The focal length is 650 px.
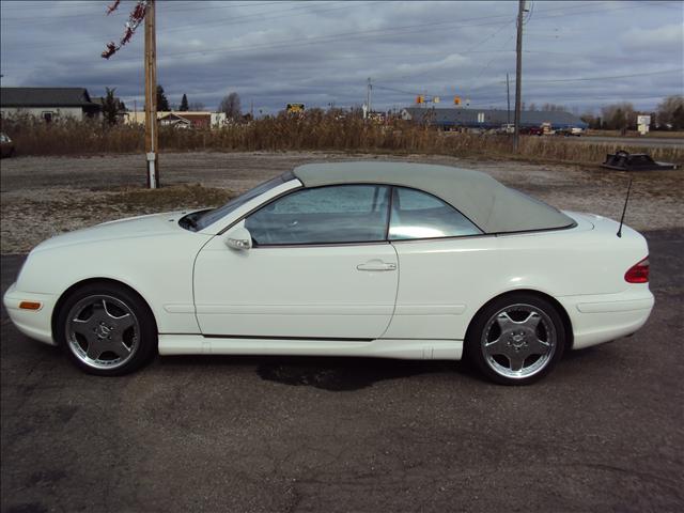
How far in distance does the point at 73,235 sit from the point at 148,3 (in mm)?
7913

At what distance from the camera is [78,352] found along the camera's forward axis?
422 cm

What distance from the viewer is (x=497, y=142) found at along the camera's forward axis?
1115 inches

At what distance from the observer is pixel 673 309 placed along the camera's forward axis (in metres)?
5.91

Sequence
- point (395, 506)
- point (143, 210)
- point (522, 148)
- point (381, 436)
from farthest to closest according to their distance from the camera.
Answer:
point (522, 148) > point (143, 210) > point (381, 436) > point (395, 506)

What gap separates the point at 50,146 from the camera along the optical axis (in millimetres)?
26797

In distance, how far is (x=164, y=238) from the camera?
13.9ft

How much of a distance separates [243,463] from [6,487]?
1.06 m

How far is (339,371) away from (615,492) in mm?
1920

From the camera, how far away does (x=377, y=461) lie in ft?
10.6

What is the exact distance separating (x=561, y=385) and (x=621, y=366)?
25.0 inches

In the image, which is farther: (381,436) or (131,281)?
(131,281)

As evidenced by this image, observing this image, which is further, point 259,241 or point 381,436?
point 259,241

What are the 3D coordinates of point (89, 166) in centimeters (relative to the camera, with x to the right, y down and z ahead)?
(-778, -278, 2008)

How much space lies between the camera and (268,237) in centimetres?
419

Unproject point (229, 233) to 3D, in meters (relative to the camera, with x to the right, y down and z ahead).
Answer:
(-0.72, -0.15, 4.14)

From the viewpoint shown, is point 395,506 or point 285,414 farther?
point 285,414

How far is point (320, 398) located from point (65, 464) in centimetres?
146

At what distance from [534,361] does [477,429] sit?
2.83ft

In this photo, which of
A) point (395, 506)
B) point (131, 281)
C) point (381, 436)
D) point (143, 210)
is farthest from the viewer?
point (143, 210)

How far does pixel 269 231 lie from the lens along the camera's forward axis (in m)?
4.20

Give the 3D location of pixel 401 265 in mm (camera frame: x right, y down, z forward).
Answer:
(369, 57, 4059)

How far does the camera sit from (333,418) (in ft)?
12.1
